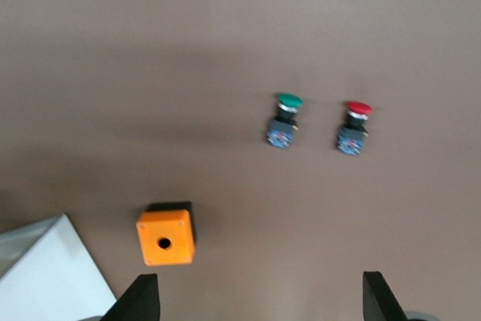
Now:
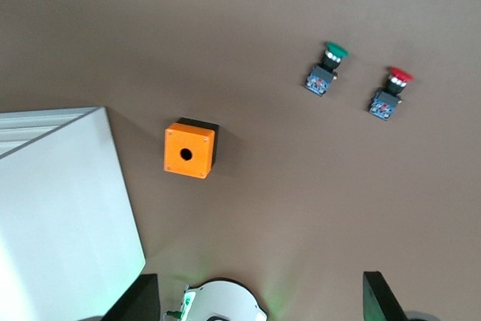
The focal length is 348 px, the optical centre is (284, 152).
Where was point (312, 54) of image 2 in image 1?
[266, 108]
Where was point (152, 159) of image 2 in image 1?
[131, 252]
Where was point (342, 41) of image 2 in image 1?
[293, 89]
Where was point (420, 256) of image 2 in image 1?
[428, 273]
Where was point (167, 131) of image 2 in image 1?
[139, 224]
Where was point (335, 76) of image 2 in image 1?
[295, 126]
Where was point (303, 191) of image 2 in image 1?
[294, 243]
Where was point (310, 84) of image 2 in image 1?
[272, 140]
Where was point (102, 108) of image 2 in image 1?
[64, 217]
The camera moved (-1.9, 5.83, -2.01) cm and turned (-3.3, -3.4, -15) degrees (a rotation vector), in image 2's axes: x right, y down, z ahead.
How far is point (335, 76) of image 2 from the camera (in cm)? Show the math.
Match in image 1: (295, 126)
Lens distortion: small
Without the rotation = (295, 126) rotated by (3.3, 3.4, 15) degrees = (325, 112)
Disparity in y = 112 - 76 = 36 px
Pixels from centre = 112 - 152 = -40 px
Depth = (focal length * move down - pixels from centre * move ahead) / disparity = (348 * 5.83 - (-40) * (-2.01)) / 36 = (2028.84 - 80.4) / 36 = 1948.44 / 36 = 54.1 cm
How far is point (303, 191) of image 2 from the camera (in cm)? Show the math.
Match in image 1: (294, 243)
Lens distortion: small
Without the rotation = (294, 243) rotated by (3.3, 3.4, 15) degrees = (293, 224)
Disparity in y = 224 - 191 = 33 px
Pixels from centre = 224 - 152 = 72 px
Depth = (focal length * move down - pixels from centre * move ahead) / disparity = (348 * 5.83 - 72 * (-2.01)) / 33 = (2028.84 - (-144.72)) / 33 = 2173.56 / 33 = 65.9 cm
